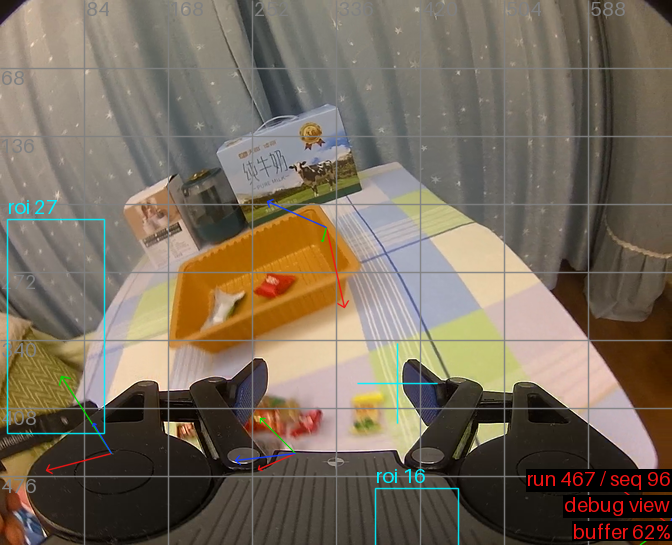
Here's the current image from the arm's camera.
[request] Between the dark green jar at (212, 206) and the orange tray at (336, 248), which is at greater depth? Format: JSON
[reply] {"result": "dark green jar"}
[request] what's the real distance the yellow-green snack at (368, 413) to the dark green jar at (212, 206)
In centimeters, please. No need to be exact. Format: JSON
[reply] {"result_cm": 56}
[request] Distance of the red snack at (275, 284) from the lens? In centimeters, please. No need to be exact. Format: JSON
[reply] {"result_cm": 46}
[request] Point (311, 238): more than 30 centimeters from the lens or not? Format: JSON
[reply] {"result": true}
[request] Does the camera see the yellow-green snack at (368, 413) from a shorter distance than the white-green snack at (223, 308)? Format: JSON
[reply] {"result": true}
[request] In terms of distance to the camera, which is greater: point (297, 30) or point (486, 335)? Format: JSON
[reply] {"result": "point (297, 30)"}
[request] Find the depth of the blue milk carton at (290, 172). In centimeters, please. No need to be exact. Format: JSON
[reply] {"result_cm": 64}
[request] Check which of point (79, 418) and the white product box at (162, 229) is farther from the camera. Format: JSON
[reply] {"result": "white product box at (162, 229)"}
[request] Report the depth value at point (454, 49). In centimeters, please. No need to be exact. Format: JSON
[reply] {"result_cm": 68}
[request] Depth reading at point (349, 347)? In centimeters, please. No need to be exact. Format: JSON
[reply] {"result_cm": 37}
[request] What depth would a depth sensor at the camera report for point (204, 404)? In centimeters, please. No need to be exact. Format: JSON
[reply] {"result_cm": 8}
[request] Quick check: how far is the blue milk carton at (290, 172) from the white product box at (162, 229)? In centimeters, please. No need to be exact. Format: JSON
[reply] {"result_cm": 33}
